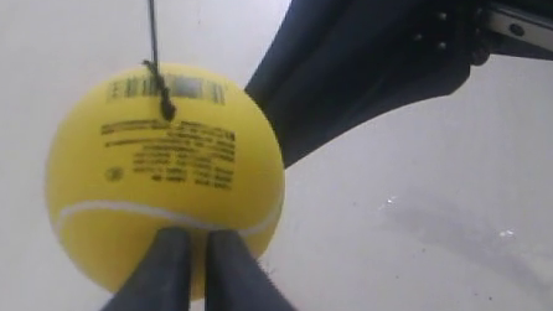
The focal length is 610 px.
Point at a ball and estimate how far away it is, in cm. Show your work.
Pixel: (165, 174)
Endpoints: (46, 199), (277, 142)
Size in pixels = sqrt((277 - 46)**2 + (199 - 142)**2) = 238 px
Physical size ~ 5.3 cm
Distance = focal length * physical size / size in pixels = 610 * 5.3 / 238 = 13.6 cm
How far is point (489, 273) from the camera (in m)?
0.317
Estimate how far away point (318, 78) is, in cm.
16.5
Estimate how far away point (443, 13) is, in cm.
16.5
